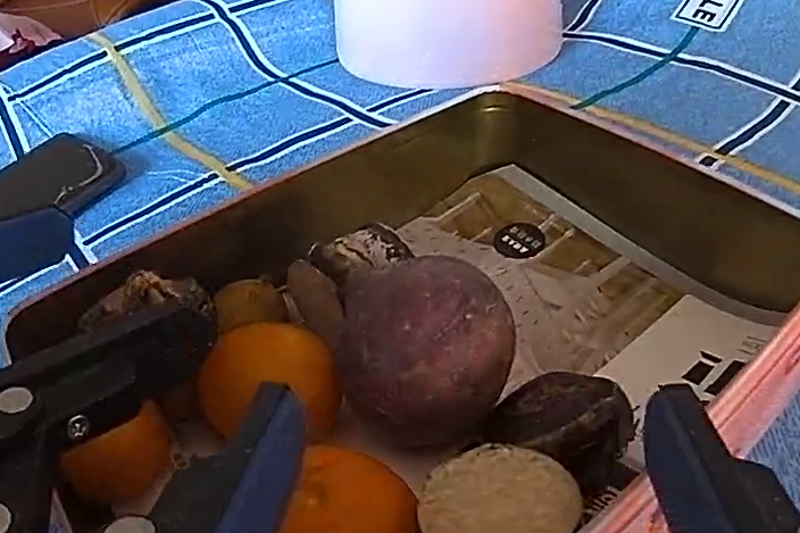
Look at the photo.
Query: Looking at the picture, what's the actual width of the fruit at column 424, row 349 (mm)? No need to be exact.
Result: 44
